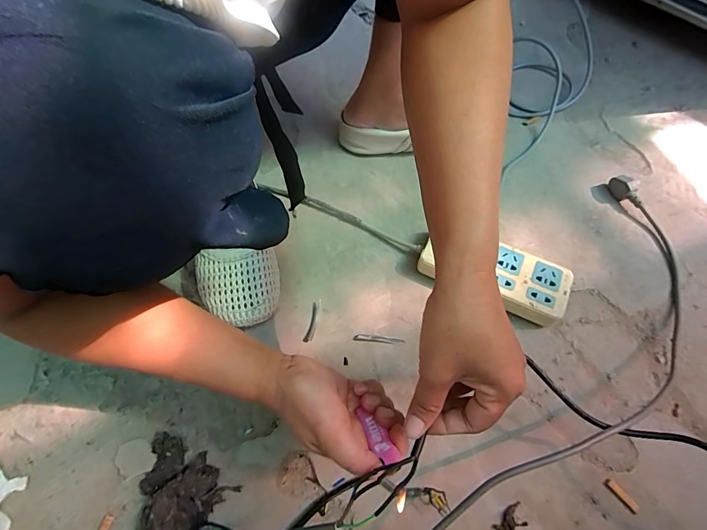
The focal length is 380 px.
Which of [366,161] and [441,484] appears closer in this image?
[441,484]

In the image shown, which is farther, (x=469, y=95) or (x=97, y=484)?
(x=97, y=484)

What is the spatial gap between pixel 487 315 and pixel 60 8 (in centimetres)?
25.1

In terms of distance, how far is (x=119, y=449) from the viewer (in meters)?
0.436

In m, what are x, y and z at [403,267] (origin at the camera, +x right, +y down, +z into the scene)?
(0.070, 0.004, 0.521)

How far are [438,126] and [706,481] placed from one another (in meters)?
0.482

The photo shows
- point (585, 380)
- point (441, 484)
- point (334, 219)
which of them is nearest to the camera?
point (441, 484)

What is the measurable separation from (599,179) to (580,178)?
0.028m

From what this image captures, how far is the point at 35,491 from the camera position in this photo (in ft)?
1.390

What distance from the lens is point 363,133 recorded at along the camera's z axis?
1.928ft

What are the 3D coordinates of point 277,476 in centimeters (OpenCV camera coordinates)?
(-8.4, 23.4, 41.5)

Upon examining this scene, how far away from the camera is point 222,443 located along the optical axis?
43.4 cm

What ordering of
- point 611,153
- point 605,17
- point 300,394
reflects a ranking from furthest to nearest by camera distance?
point 605,17, point 611,153, point 300,394

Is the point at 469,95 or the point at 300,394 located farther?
the point at 300,394

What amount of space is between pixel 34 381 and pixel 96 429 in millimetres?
110

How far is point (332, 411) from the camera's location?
28.8cm

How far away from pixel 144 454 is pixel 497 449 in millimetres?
404

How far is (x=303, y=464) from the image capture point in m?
0.418

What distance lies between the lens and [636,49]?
0.724 m

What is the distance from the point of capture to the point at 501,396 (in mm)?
254

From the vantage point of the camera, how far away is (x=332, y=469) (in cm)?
40.8

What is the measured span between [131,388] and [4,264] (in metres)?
0.393

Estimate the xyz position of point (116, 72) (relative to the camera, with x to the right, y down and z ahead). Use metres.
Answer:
(-0.076, -0.061, 0.119)
